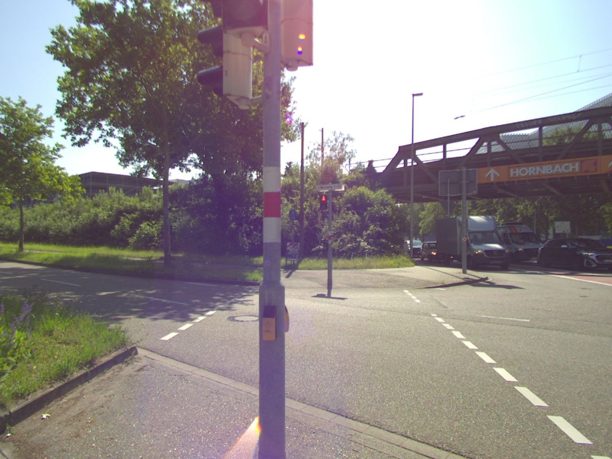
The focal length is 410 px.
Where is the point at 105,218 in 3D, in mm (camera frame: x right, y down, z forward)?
(-21646, -1195, 42384)

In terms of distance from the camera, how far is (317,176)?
34555 millimetres

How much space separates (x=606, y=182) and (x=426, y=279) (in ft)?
49.4

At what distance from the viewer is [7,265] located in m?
24.2

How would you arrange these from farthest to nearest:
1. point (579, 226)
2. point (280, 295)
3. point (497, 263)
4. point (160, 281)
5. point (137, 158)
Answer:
point (579, 226) → point (137, 158) → point (497, 263) → point (160, 281) → point (280, 295)

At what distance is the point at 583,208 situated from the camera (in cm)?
5891

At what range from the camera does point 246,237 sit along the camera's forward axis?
3057 cm

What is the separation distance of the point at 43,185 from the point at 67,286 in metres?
18.5

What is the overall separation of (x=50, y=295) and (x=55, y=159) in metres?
23.5

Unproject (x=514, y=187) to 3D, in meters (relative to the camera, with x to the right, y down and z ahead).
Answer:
(13.31, -2.64, 27.57)

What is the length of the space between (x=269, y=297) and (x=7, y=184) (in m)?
25.5

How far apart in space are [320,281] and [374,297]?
13.2 feet

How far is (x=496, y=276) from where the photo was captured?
22007 mm

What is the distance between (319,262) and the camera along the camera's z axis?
2486 cm

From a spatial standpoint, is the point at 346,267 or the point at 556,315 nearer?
the point at 556,315

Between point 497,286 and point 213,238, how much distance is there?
73.5 feet

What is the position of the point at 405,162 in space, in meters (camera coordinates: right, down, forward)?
(7.51, -4.97, 31.94)

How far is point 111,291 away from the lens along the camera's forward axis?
12512mm

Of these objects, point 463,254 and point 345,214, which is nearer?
point 463,254

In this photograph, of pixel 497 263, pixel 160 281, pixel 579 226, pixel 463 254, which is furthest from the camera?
pixel 579 226

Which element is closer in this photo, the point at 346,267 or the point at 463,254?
the point at 346,267

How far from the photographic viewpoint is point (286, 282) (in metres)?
16.6

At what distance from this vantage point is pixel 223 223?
28.8 meters
